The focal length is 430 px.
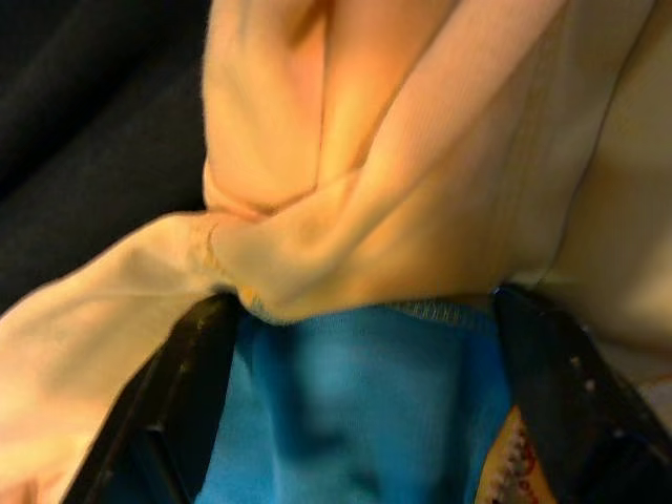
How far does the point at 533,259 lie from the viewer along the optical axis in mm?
97

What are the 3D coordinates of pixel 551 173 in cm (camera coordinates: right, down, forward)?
(4.4, -1.6, 8.6)

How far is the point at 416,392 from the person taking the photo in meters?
0.10

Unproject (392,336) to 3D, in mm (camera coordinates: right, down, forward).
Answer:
(12, 20, 97)

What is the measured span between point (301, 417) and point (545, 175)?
0.08 meters

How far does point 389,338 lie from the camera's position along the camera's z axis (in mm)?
97

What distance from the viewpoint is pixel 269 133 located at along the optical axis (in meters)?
0.08

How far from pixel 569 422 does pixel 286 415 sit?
6.2 cm

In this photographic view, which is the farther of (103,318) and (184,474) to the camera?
(103,318)

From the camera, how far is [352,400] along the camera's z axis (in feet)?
0.33

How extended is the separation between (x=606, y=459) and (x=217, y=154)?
0.08 meters

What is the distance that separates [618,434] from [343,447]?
5.9 centimetres

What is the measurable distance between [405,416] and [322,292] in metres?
0.04

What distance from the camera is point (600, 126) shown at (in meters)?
0.09

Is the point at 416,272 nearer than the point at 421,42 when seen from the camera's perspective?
No

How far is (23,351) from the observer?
102 mm

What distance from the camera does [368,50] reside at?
0.221 feet

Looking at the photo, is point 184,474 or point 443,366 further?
point 443,366

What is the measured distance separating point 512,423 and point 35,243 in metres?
0.12

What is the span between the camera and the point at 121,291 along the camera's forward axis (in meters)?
0.10

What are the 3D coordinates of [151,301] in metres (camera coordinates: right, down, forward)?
(-0.043, 0.012, 0.097)
